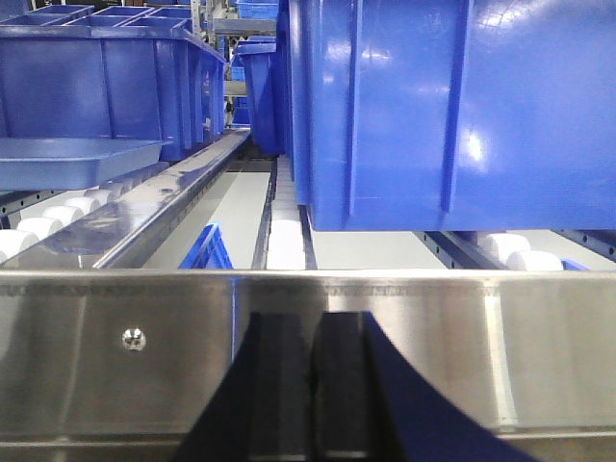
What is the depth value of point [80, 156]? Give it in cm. roughly 56.9cm
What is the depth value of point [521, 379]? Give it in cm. roughly 19.9cm
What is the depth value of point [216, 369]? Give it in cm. roughly 19.2cm
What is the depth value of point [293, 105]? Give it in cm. roughly 32.0cm
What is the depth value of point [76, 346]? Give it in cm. roughly 18.6cm
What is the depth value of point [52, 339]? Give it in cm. roughly 18.5cm
